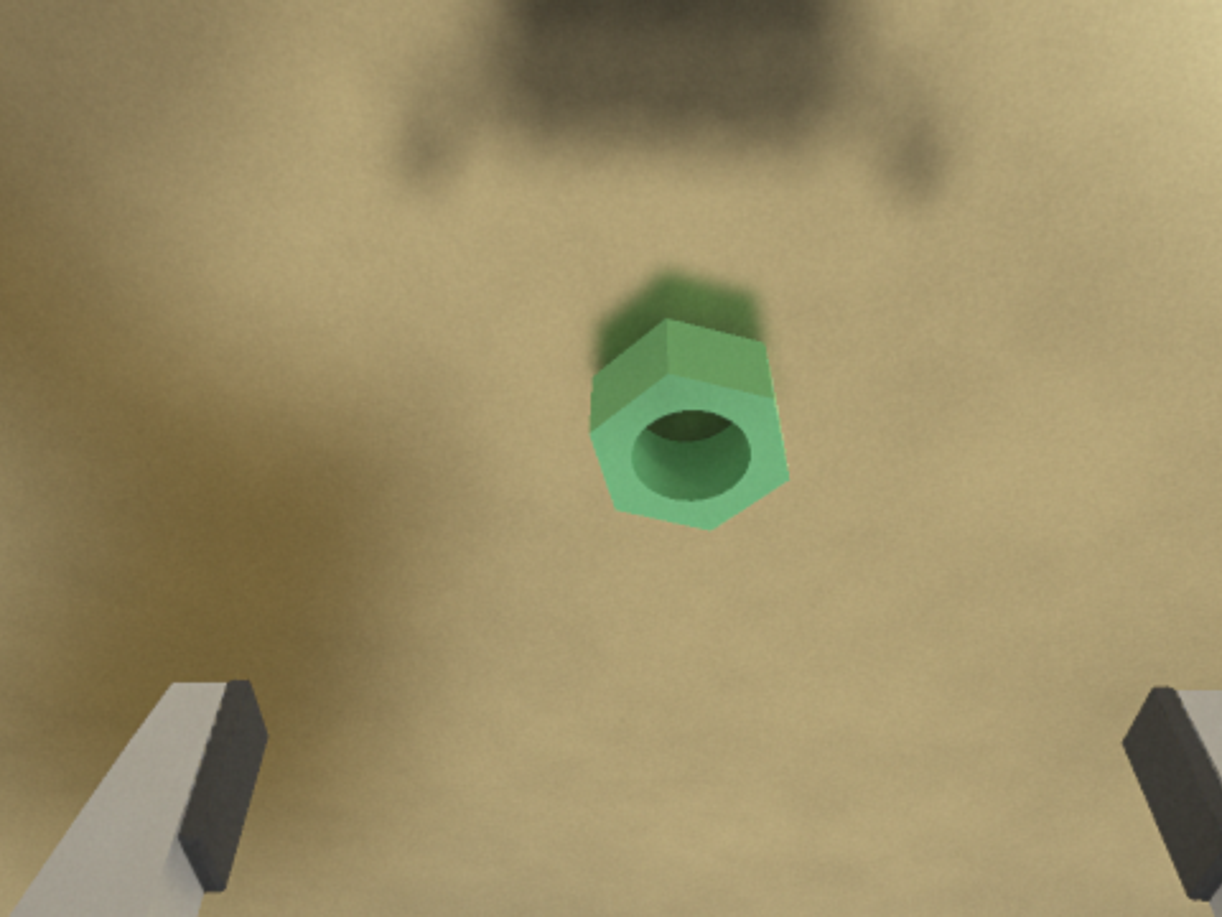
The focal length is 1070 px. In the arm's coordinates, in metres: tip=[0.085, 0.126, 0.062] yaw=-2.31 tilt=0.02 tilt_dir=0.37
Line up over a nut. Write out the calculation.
Nut: pixel (688, 467)
Where the gripper would land: (678, 359)
Gap right in the picture ≈ 0.002 m
Gap up in the picture ≈ -0.016 m
Picture right, in the arm's axes = (cos(yaw), sin(yaw)) = (cos(-2.31), sin(-2.31)) = (-0.674, -0.739)
Picture up, in the arm's axes = (-sin(yaw), cos(yaw)) = (0.739, -0.674)
Move = gap right × picture right + gap up × picture up = 0.002 × (-0.674, -0.739) + (-0.016) × (0.739, -0.674) = (-0.013, 0.009) m
Goal = tip + move = (0.085, 0.126) + (-0.013, 0.009) = (0.072, 0.135) m
Length of the move = √((-0.013)² + 0.009²) = 0.016 m
Lined up to begin with (within 0.02 m)? 0.016 < 0.02, so yes
